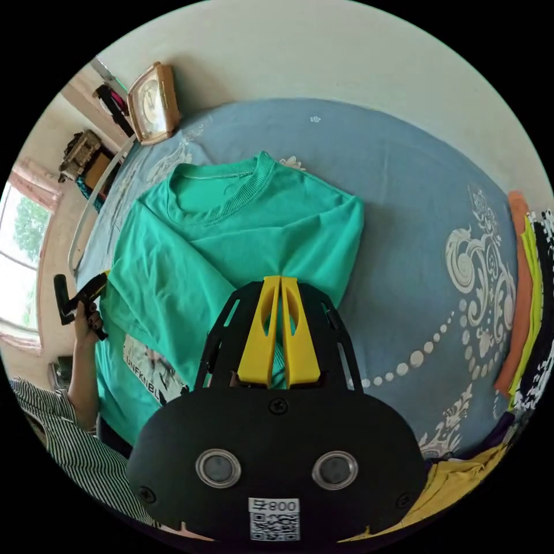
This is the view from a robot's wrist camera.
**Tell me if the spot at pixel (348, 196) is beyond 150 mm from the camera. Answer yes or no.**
yes

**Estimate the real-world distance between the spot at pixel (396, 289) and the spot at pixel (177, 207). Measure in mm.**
520 mm

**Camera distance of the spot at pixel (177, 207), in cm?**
About 35.4 cm.

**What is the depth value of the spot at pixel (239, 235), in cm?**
I'd say 28.5 cm.

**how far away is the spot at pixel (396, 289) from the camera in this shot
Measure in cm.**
Depth: 21.9 cm.

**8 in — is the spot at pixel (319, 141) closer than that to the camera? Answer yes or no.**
no

